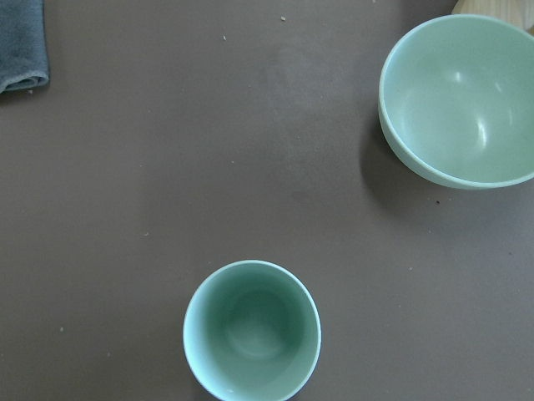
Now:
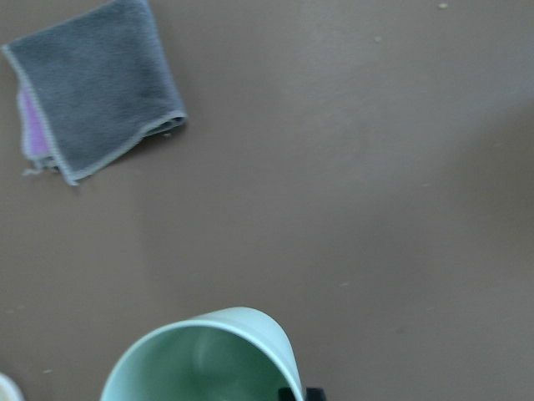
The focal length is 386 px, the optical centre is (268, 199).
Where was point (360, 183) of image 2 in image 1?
[181, 153]
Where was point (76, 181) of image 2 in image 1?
out of view
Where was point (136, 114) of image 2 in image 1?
[4, 69]
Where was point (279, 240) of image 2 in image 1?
[103, 191]
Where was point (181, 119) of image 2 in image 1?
[42, 79]
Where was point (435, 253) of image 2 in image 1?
[228, 218]
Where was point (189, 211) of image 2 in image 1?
[34, 158]
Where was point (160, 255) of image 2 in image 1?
[1, 191]
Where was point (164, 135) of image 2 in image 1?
[28, 92]
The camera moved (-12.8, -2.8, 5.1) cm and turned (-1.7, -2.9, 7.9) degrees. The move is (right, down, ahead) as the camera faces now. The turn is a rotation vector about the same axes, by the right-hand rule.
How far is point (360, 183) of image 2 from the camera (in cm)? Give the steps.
Match in image 1: (181, 153)
Lens distortion: small
With the camera's turn undone = (181, 153) rotated by (1.7, 2.9, -7.9) degrees = (195, 153)
Parallax in x = 195 − 360 = -165 px
Pixels from centre = 195 − 268 = -73 px
Depth = (focal length × move right − pixels from centre × move ahead) / parallax = (386 × (-12.8) − (-73) × 5.1) / (-165) = (-4940.8 − (-372.3)) / (-165) = -4568.5 / (-165) = 27.7 cm
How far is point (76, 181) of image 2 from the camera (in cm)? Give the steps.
Match in image 1: out of view, so can't triangulate
Depth ≈ 30.2 cm
